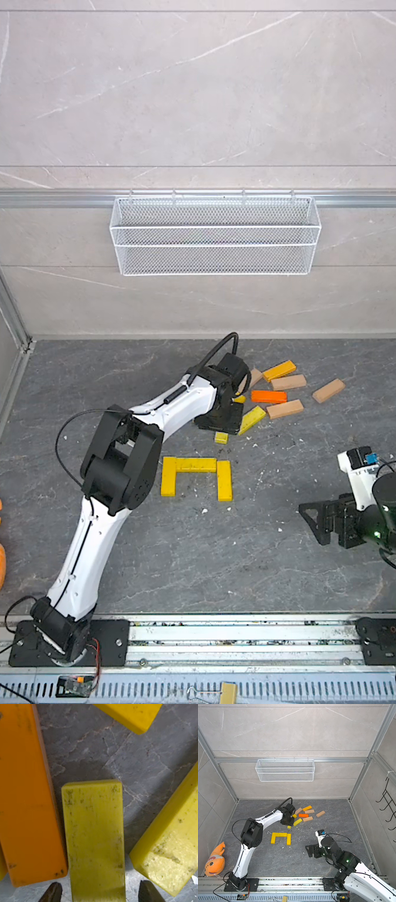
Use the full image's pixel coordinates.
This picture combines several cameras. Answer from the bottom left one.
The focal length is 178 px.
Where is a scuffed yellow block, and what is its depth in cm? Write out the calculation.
Position in the image: (95, 851)
Opposite edges: (69, 869), (124, 864)
Size in the image = √((124 - 69)² + (869 - 864)²) = 55 px
Physical size ≈ 2.9 cm
Distance = focal length × physical size / size in the image = 178 × 2.9 / 55 = 9.4 cm
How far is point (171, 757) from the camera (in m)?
0.096
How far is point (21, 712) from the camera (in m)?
0.075
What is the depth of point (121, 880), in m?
0.094
